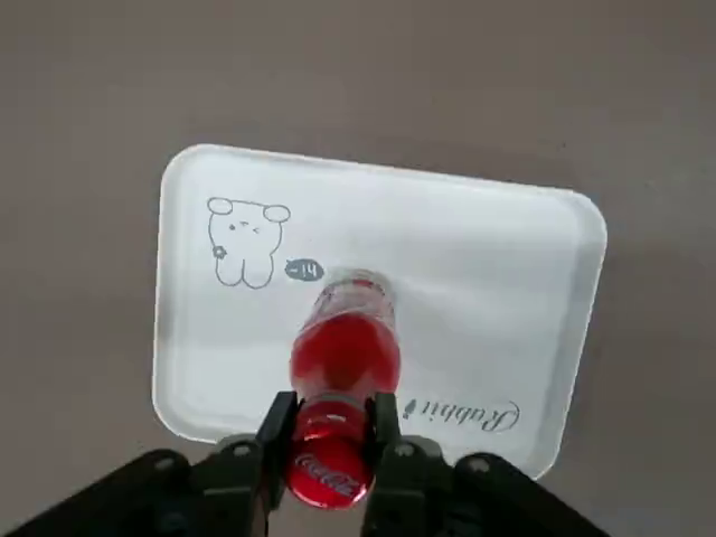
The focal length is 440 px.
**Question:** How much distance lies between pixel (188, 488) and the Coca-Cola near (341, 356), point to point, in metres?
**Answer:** about 0.086 metres

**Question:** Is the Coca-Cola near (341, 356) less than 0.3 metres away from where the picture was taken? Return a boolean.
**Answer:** true

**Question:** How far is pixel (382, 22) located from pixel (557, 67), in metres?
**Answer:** about 0.120 metres

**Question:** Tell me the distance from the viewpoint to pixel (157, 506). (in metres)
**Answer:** about 0.097 metres

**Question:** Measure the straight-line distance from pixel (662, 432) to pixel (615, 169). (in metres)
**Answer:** about 0.201 metres

